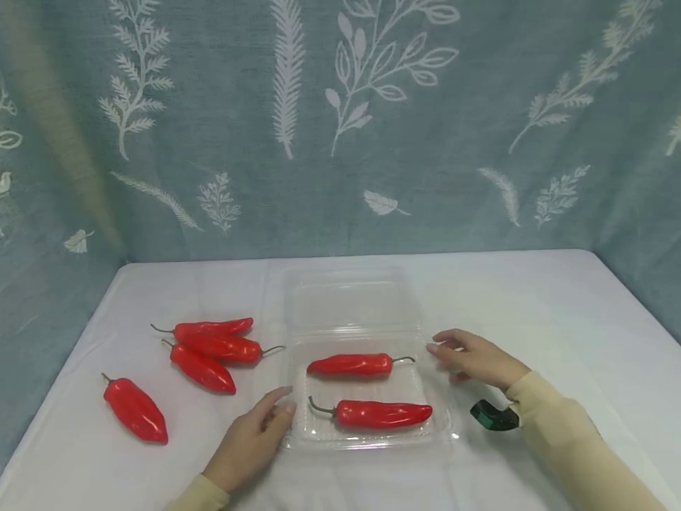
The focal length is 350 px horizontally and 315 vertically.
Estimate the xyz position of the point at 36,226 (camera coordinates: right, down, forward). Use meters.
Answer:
(-0.417, -0.045, 0.452)

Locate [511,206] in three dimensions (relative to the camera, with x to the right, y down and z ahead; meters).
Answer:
(0.321, -0.103, 0.688)

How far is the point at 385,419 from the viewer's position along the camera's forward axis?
1.553 ft

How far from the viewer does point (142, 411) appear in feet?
1.505

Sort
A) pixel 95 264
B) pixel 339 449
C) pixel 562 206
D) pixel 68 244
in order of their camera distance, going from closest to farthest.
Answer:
pixel 339 449
pixel 68 244
pixel 95 264
pixel 562 206

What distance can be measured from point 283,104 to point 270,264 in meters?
0.342

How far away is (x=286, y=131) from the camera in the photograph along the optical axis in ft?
1.701

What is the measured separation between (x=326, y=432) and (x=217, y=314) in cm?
27.4

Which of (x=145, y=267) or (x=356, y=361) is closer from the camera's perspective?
(x=356, y=361)

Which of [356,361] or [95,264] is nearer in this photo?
[356,361]

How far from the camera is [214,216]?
0.639 m

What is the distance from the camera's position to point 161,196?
600 mm

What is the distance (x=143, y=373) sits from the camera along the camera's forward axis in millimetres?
510

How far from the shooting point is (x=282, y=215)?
655 mm

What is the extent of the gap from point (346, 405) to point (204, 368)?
21.4 cm

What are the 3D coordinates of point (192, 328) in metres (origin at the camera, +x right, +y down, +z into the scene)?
(-0.239, 0.131, 0.549)

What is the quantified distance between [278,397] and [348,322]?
0.183 metres

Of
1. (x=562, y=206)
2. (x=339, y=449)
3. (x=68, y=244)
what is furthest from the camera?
(x=562, y=206)

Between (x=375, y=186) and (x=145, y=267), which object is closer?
(x=375, y=186)

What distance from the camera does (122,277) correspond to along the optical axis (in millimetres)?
673

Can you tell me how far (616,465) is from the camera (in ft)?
1.206

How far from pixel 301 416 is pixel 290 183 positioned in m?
0.409

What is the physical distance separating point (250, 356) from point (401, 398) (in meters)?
0.234
